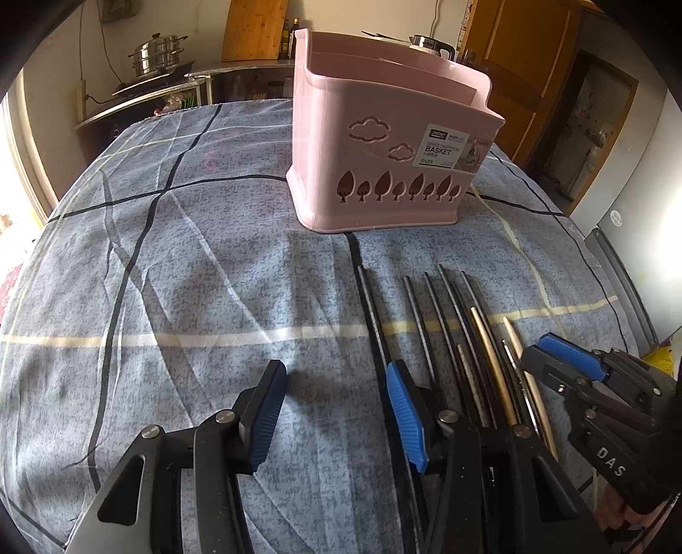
### the depth at the blue checked tablecloth at 170,277? Answer in a sentence.
I'd estimate 14.3 centimetres.

### What is the direct line distance between the pink chopstick basket at 383,144 and the blue checked tablecloth at 170,277? Tell me briefly.
approx 15.8 centimetres

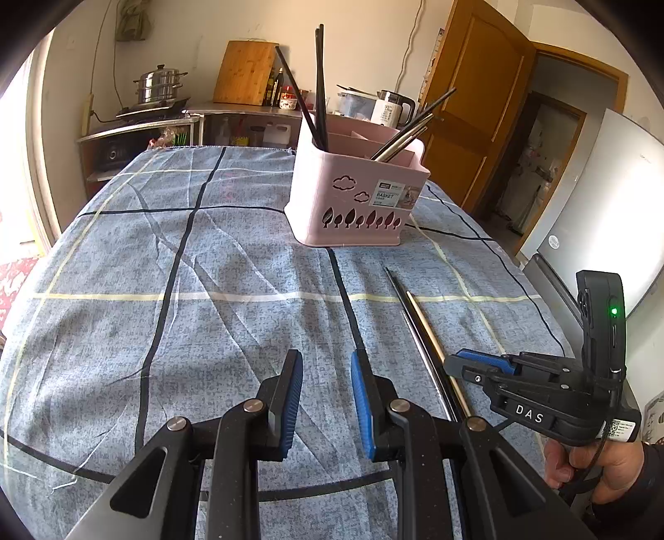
### the depth at the surface at 384,101? Answer in a sentence.
I'd estimate 101.4 centimetres.

### What is the direct line distance between the kettle at 390,110 and the pink chopstick basket at 359,195? Tell me briefly.
approx 115.2 centimetres

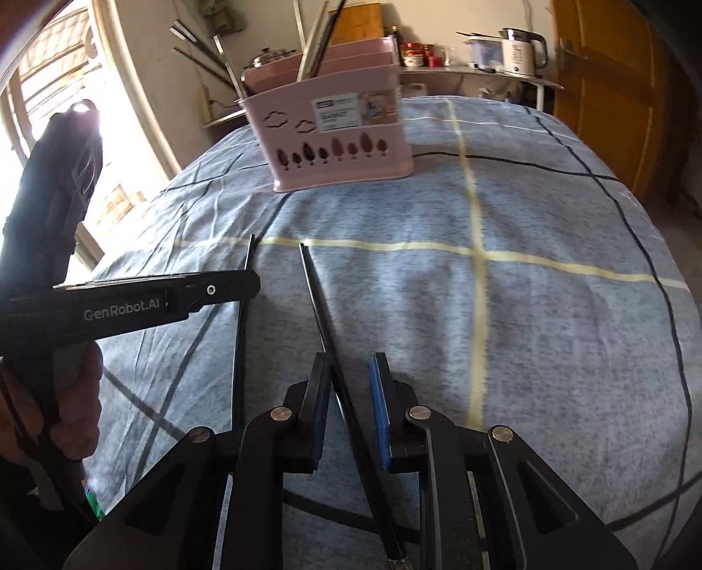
### the depth at the cloth-covered table at 526,307? Answer in a sentence.
I'd estimate 12.5 centimetres.

### What is the direct line distance between the surface at 320,349 and the cloth-covered table at 526,307? Tell me briefly.
approx 11.6 centimetres

